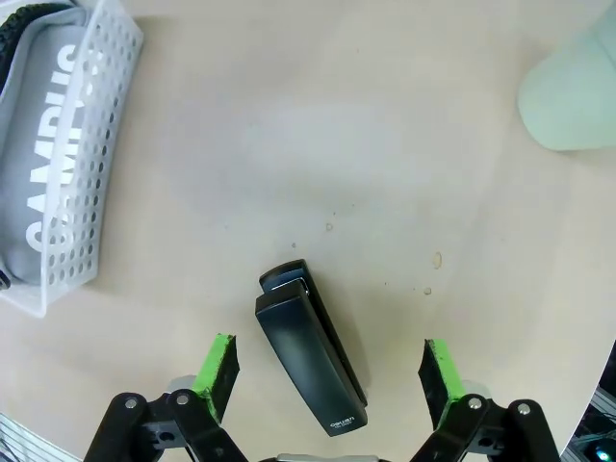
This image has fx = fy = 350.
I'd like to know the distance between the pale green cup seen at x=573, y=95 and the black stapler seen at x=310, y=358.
21.0 cm
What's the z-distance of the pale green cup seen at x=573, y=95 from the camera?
Roughly 14.3 cm.
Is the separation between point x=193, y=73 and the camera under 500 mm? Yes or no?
Yes
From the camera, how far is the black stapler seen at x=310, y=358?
Somewhere near 18.4 cm.
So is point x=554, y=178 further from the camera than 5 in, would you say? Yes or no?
Yes
